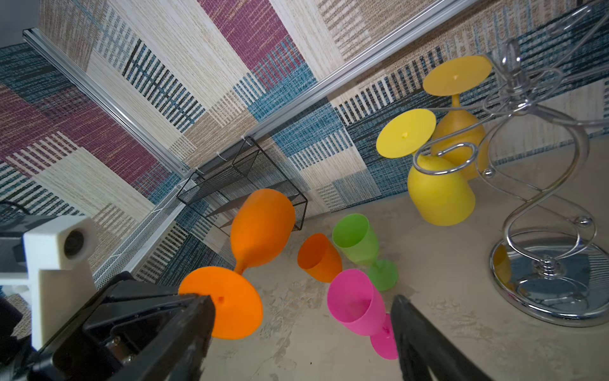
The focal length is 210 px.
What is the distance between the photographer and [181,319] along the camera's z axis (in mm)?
77

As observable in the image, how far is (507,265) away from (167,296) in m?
0.523

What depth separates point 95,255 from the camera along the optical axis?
61.2 cm

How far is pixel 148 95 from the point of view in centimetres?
66.1

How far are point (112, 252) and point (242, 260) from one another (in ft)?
2.109

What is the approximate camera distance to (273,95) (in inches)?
22.57

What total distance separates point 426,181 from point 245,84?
48.8cm

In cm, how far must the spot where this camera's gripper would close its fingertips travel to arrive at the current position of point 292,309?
58.6

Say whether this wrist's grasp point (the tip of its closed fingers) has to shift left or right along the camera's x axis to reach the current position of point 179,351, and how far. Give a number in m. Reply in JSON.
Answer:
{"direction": "left", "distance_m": 0.042}

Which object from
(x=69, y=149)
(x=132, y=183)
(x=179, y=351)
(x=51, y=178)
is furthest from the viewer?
(x=132, y=183)

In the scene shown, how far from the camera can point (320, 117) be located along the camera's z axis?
1.937 feet

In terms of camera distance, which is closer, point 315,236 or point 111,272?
point 315,236

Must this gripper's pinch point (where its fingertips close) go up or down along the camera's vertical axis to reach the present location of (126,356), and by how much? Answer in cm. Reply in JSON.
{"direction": "down", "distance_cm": 8.1}

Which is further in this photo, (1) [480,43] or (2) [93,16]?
(2) [93,16]

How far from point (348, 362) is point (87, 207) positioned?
797 mm

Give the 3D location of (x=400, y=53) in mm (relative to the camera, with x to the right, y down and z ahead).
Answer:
(211, -266, 454)

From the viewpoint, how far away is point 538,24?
0.379 meters

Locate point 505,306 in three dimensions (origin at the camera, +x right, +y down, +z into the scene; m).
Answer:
(0.344, 0.185, 0.360)

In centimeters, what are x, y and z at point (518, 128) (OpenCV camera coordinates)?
(49.7, -12.8, 48.8)

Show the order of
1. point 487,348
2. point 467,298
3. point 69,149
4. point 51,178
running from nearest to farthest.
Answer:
point 487,348 → point 467,298 → point 51,178 → point 69,149

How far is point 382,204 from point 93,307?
65.7cm

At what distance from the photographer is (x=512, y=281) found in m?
0.363

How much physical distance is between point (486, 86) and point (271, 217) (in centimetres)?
52.9

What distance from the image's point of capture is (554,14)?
0.366m

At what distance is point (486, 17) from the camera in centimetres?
38.9

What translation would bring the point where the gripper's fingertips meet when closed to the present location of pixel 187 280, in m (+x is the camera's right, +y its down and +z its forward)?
(-0.102, 0.026, 0.095)
